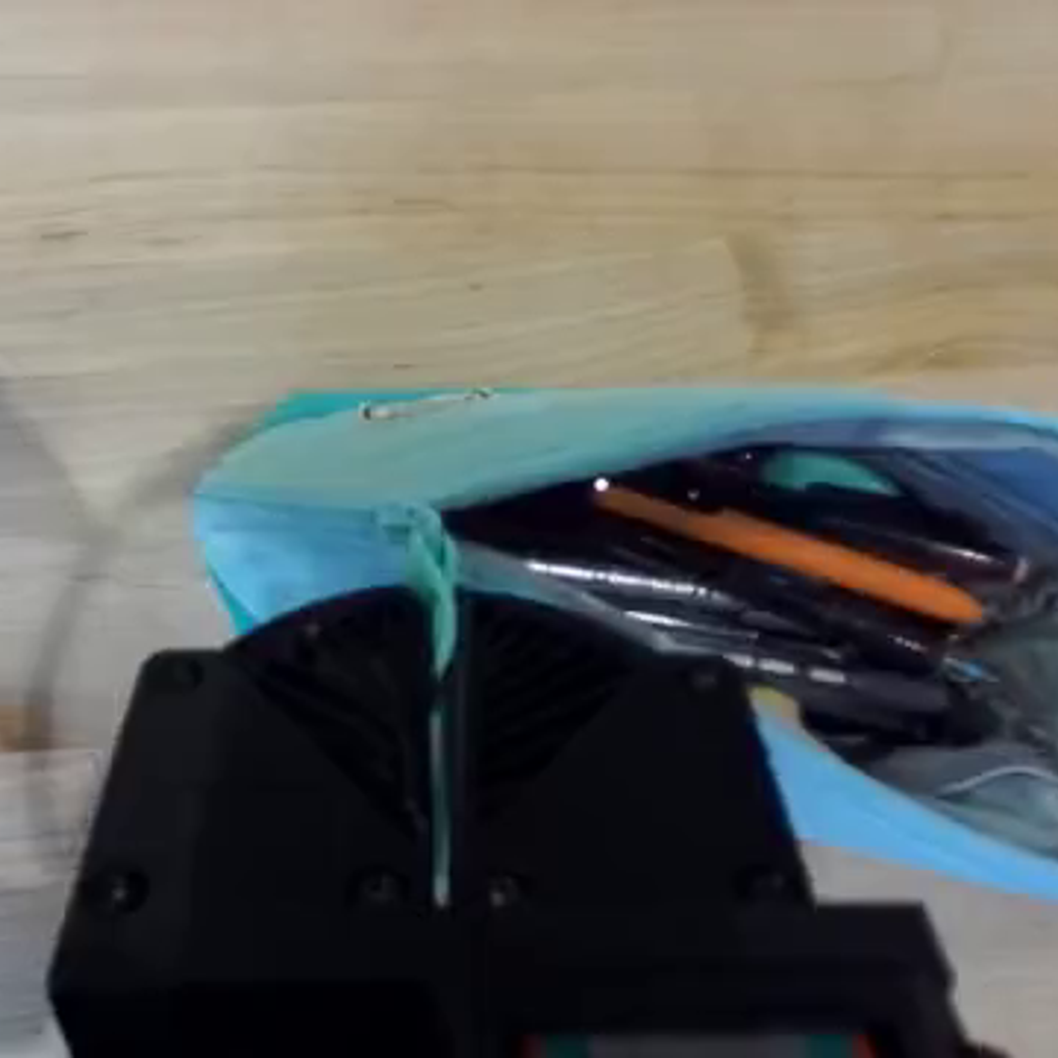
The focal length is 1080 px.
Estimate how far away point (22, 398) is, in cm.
30.5
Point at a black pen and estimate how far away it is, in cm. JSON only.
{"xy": [712, 601], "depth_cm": 26.9}
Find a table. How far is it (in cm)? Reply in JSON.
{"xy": [357, 204], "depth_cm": 31.6}
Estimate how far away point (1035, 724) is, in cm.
27.0
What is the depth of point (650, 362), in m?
0.319
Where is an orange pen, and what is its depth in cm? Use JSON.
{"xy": [789, 553], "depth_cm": 26.7}
